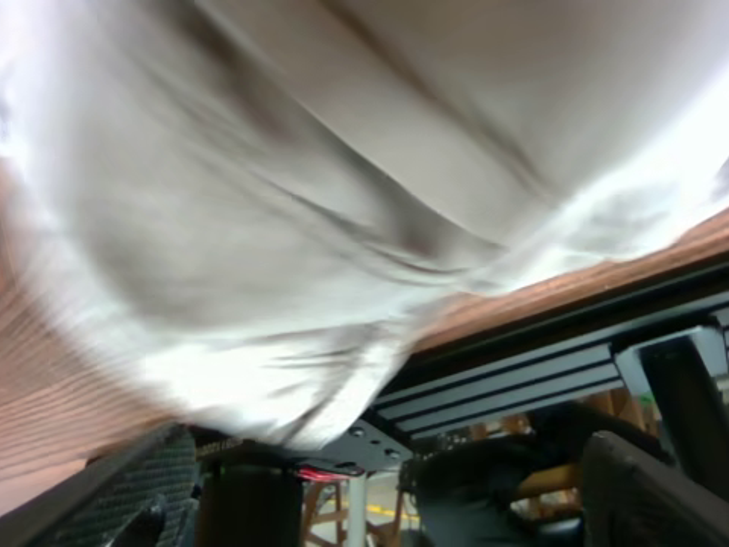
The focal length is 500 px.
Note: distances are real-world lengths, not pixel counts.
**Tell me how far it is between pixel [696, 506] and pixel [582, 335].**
6.9 inches

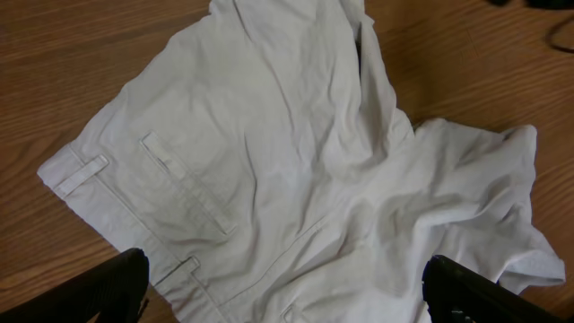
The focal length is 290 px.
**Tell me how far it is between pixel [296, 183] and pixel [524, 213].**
12.1 inches

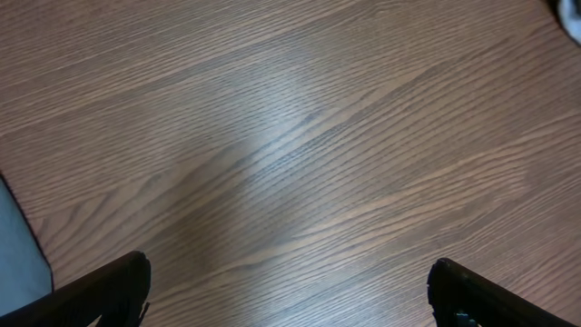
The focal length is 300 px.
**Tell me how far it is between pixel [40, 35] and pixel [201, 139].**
7.3 inches

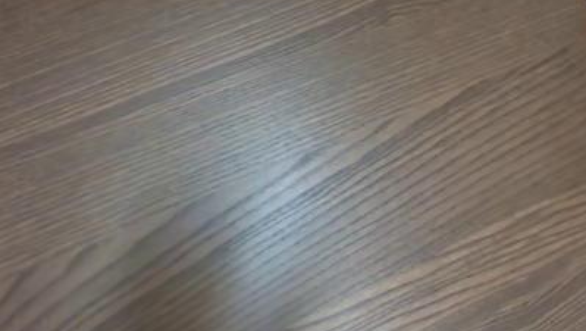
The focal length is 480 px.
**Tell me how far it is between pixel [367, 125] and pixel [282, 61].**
3.5 inches

